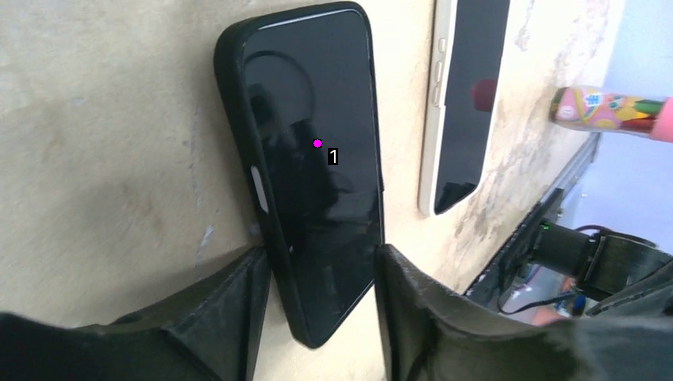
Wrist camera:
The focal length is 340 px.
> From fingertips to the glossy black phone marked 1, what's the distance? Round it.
5 centimetres.
